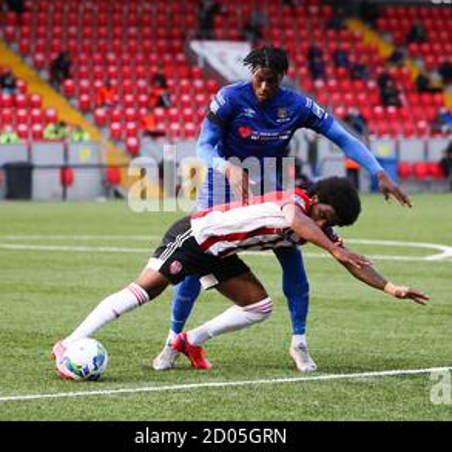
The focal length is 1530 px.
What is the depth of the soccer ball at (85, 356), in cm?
985.2
